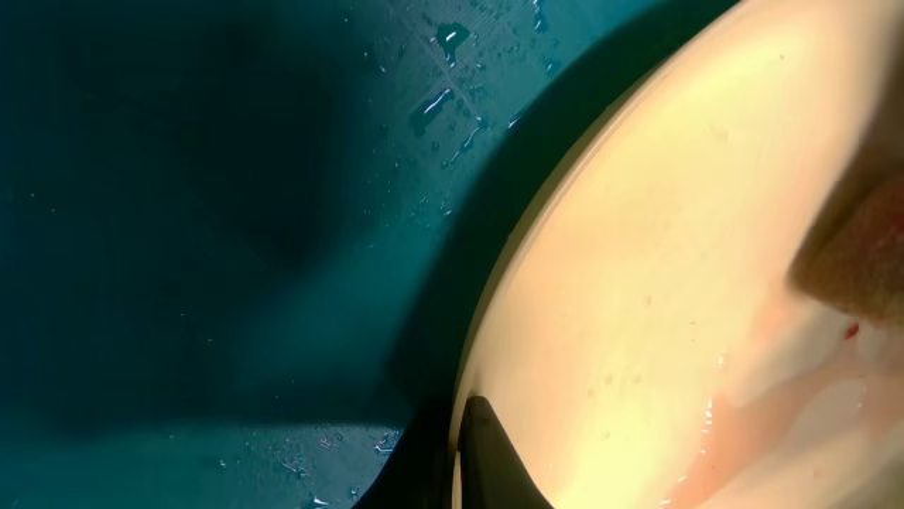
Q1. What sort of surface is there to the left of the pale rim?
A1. A wet, dark teal surface

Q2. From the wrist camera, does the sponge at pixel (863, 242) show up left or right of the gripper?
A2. Right.

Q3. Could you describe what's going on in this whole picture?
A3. A pale, rounded dish fills the right side, with watery reddish liquid on it and a blurry brownish object at the right edge. To the left is a dark teal surface dotted with water droplets. The dark tips of a gripper reach in from the bottom, right at the dish's rim.

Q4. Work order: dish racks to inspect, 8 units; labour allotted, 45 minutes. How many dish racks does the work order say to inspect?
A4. 8 units

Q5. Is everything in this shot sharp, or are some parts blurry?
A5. Some parts are blurry, especially the brownish object at the right edge.

